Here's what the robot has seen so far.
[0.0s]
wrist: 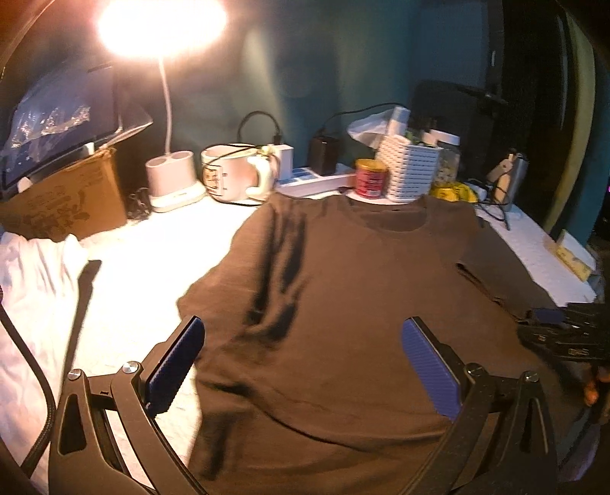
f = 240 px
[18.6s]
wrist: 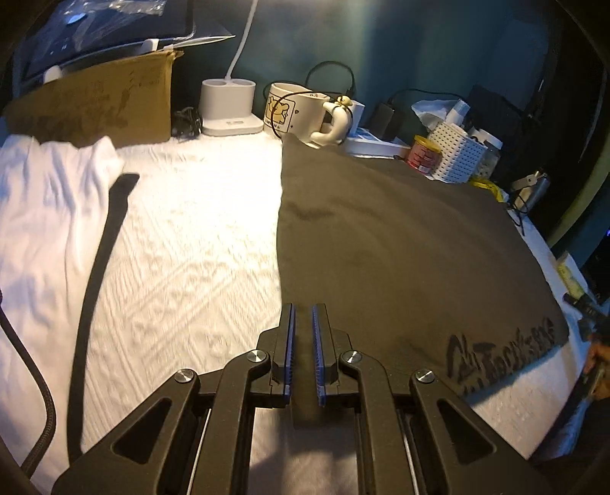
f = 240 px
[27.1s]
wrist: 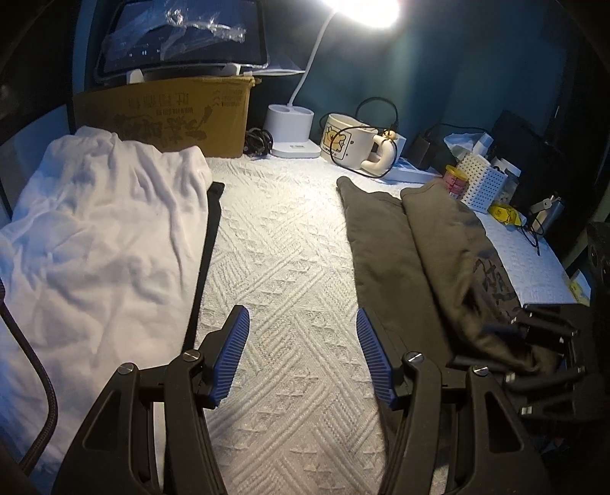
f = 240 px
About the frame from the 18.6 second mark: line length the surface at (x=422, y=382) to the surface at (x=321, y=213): 0.165 meters
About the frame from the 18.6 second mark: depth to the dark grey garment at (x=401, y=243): 0.210 meters
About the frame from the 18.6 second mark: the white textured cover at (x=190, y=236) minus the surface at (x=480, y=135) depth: -0.170 meters
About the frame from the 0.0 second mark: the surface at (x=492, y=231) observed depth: 0.316 meters
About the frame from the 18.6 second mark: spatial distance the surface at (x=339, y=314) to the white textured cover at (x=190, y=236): 0.127 meters
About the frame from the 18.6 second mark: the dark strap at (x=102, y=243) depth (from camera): 0.138 meters
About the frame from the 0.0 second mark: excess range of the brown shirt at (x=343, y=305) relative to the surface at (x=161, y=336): 0.050 meters
